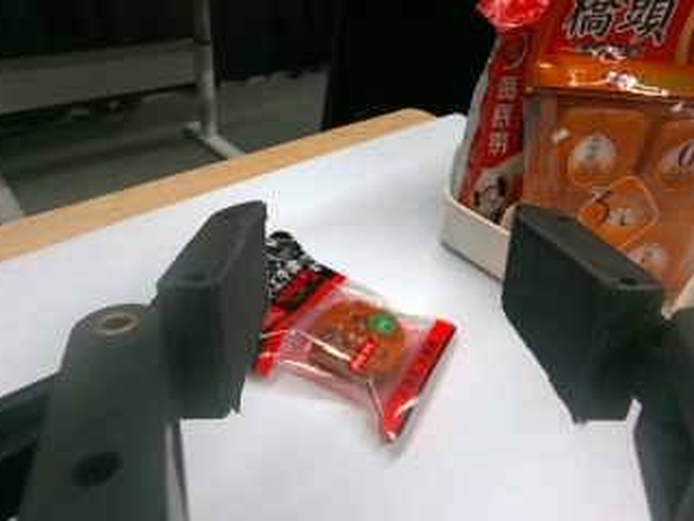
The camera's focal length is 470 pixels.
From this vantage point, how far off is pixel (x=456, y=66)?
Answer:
roughly 133.6 cm
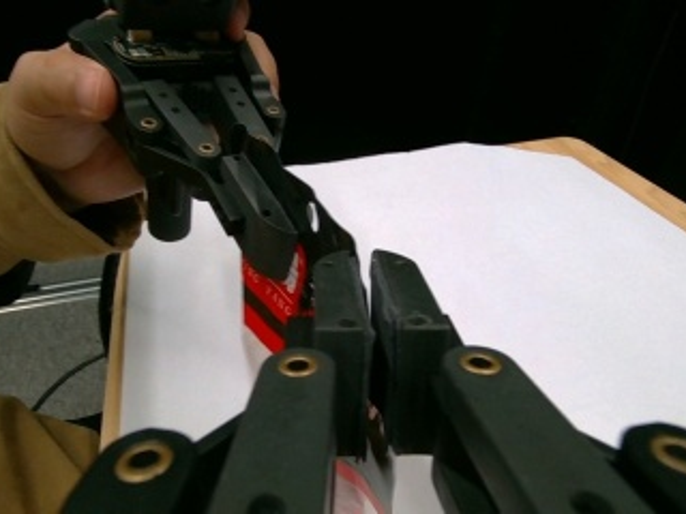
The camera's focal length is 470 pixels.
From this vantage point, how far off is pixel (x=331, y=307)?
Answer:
roughly 8.2 cm
